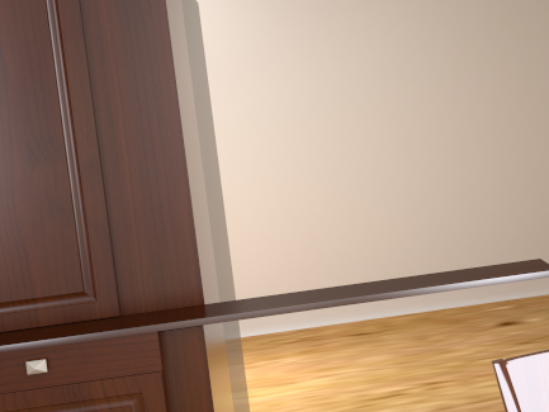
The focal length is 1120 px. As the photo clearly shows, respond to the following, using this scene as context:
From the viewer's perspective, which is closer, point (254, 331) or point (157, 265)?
point (157, 265)

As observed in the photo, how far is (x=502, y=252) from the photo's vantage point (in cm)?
651

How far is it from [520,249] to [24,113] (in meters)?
4.06

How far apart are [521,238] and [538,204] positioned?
223mm

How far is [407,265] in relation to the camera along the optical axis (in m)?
6.51

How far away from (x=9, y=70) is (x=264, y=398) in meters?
2.52

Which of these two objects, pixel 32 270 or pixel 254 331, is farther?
pixel 254 331

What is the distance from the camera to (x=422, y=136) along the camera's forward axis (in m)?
6.44

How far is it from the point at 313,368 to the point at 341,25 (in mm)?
2005

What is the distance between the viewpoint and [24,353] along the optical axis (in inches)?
117

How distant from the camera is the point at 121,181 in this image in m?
3.11

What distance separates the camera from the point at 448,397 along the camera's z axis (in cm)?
475

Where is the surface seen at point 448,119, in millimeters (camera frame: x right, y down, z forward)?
(1007, -499, 6430)

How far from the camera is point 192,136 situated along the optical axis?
134 inches

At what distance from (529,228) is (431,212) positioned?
23.1 inches

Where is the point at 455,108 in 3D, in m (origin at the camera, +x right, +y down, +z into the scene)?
(1.05, -0.57, 6.43)

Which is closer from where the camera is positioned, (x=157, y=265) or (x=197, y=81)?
(x=157, y=265)

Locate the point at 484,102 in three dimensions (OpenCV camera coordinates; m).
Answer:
(1.22, -0.60, 6.42)

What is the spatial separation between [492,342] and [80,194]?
302 cm

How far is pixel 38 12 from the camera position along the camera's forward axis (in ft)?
9.98

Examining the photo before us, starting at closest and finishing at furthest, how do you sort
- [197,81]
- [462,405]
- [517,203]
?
[197,81]
[462,405]
[517,203]

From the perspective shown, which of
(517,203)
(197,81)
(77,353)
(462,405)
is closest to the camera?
(77,353)

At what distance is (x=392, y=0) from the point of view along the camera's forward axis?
6364mm
